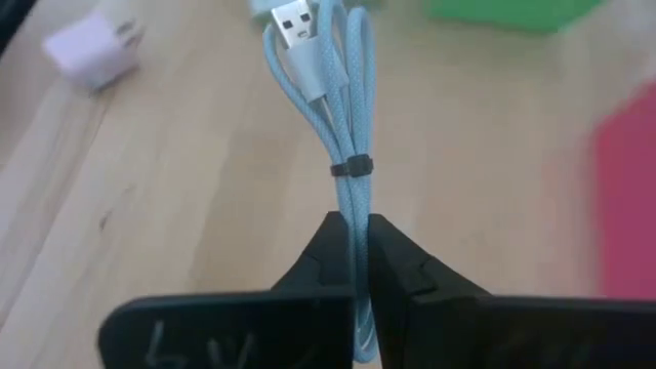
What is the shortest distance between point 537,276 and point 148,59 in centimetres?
33.1

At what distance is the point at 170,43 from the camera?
264 mm

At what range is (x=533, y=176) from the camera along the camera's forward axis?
0.255 metres

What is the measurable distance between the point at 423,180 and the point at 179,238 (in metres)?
0.174

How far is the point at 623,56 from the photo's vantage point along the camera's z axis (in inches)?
12.01

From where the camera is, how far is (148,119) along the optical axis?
24.1 centimetres

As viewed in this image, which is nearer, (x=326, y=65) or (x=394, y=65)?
(x=326, y=65)

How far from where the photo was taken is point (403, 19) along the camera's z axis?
295 mm

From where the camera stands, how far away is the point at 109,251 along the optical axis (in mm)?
209

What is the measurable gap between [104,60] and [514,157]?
1.025ft

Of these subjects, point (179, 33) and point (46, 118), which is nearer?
point (46, 118)

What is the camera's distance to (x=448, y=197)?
0.243 metres

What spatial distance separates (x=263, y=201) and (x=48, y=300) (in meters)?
0.139

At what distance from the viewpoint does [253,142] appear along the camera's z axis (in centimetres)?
24.3

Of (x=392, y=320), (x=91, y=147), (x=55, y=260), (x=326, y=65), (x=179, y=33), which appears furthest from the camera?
(x=179, y=33)

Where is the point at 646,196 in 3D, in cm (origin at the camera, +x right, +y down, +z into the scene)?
(20.4, 0.9, 21.0)

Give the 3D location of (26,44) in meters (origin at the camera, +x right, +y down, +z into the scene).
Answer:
(-0.230, -0.105, 0.251)
